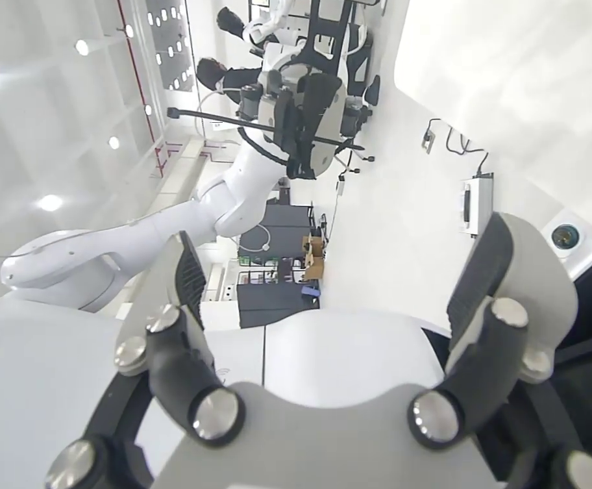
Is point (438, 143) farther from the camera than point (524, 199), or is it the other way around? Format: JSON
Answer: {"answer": "point (438, 143)"}
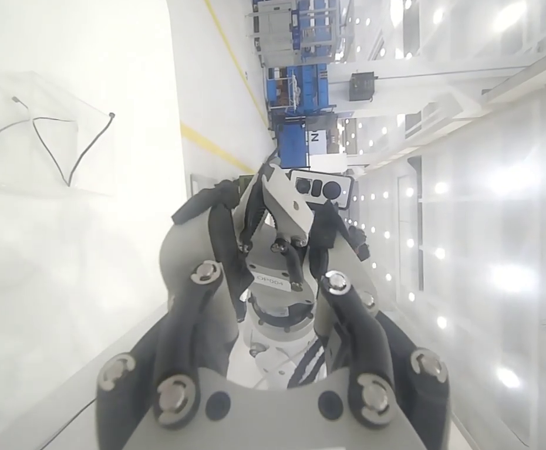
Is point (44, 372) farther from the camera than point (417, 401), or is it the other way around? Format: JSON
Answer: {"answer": "point (44, 372)"}
